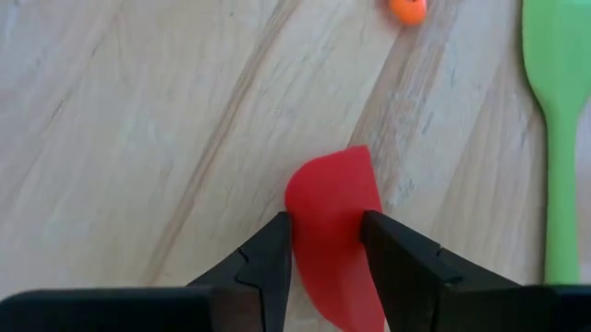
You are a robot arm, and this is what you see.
With only rightward moves allowed in the camera's view, which of the green spatula at (x=557, y=18) or the red spatula at (x=331, y=193) should be moved to close the gap between them? -> The red spatula
If the green spatula at (x=557, y=18) is to end up where the red spatula at (x=331, y=193) is now, must it go left or right in the camera view? -> Left
